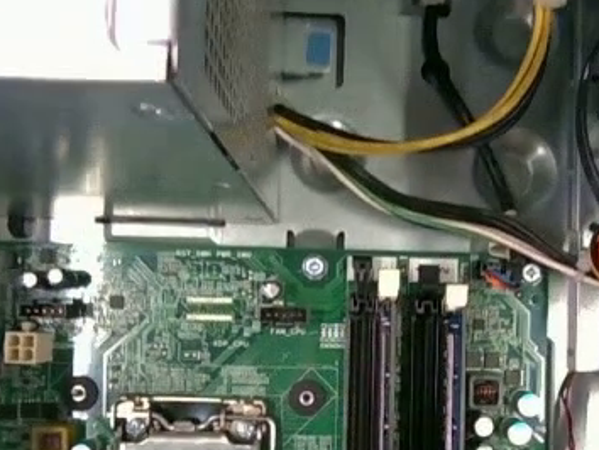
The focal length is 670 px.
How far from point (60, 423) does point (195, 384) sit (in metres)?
0.04

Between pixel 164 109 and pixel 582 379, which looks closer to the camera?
pixel 164 109

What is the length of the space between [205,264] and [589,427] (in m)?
0.15

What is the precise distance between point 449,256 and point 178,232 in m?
0.09

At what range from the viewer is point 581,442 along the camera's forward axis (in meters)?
0.22

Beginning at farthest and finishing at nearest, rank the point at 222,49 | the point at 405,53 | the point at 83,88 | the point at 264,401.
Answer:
the point at 405,53 → the point at 264,401 → the point at 222,49 → the point at 83,88

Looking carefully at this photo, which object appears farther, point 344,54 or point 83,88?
point 344,54

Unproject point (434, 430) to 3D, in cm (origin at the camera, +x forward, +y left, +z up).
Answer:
(20.4, -4.2, -6.5)

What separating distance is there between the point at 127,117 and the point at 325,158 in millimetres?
119

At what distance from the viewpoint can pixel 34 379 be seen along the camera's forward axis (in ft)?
0.73

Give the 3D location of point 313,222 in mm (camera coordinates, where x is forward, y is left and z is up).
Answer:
(235, -5, 1)

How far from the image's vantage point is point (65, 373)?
223 millimetres

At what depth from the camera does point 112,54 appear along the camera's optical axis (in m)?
0.09

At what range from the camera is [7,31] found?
0.09 m

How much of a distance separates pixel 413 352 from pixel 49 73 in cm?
15.3

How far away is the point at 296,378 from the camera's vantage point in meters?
0.22

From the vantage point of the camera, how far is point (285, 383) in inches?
8.65

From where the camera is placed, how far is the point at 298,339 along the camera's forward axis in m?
0.22

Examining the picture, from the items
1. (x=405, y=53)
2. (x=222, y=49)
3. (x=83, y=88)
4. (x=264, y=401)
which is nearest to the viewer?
(x=83, y=88)

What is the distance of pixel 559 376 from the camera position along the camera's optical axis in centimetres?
22.3

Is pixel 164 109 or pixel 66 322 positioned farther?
pixel 66 322

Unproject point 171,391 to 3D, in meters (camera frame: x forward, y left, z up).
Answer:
(0.221, 0.042, -0.055)

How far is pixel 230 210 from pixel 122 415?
0.252 ft
